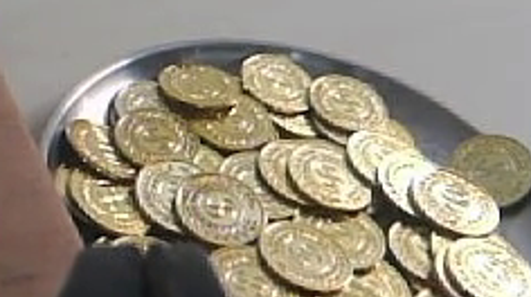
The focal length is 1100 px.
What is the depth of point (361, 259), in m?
0.404
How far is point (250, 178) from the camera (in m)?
0.429
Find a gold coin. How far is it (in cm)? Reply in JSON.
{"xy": [304, 255], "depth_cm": 39.7}
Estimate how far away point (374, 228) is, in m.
0.422
